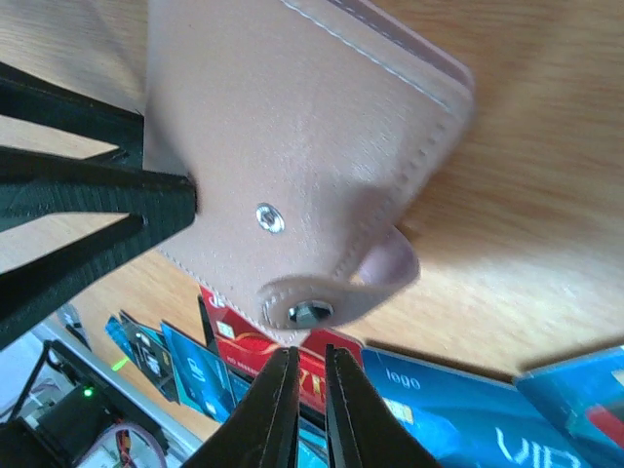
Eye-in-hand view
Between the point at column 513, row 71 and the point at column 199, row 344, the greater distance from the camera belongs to the point at column 199, row 344.
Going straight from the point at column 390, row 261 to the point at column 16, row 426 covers 0.471 m.
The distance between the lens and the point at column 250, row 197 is 0.100 m.
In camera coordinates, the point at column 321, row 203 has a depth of 0.087 m.
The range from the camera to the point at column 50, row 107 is 0.110 m.
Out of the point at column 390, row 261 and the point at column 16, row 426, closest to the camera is the point at column 390, row 261.
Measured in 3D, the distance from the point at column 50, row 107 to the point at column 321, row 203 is 0.086 m.
